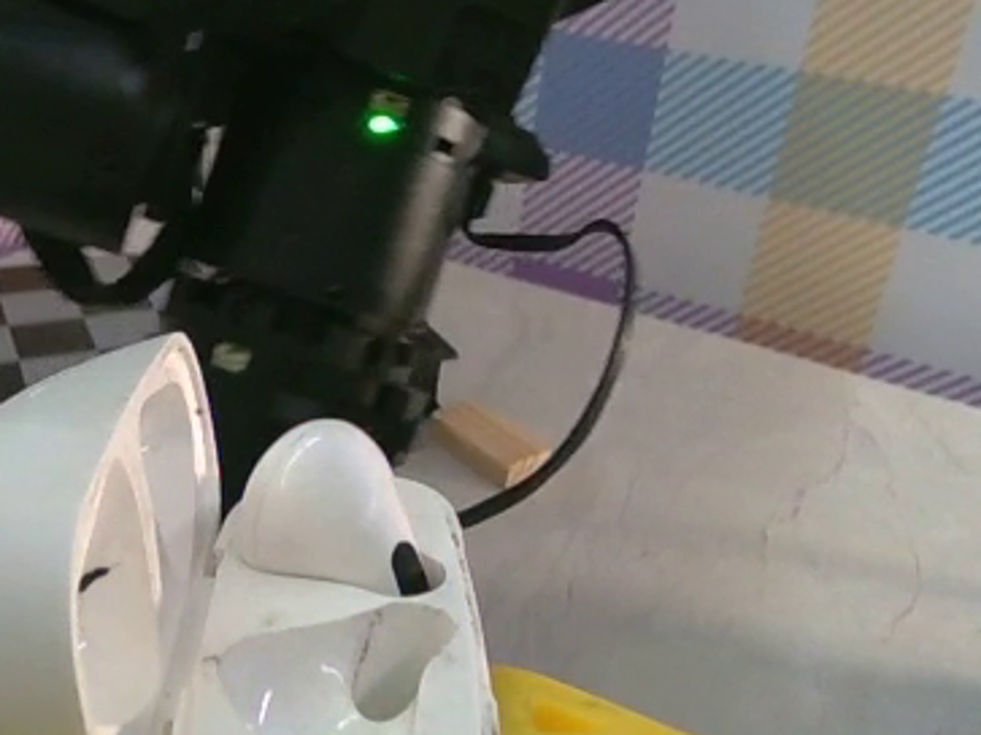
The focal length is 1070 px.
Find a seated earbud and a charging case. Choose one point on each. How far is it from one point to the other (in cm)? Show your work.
Seated earbud: at (320, 514), depth ≈ 8.0 cm
Charging case: at (177, 682), depth ≈ 6.8 cm
Offset across the image ≈ 1.3 cm
Depth offset = 8.0 − 6.8 = 1.2 cm
Straight-line distance = √(offset across the image² + depth offset²) = √(1.3² + 1.2²) = 1.8 cm
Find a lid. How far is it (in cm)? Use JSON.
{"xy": [58, 568], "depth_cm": 5.7}
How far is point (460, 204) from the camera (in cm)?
22.1
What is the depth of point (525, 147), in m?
0.225
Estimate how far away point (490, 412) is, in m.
0.595
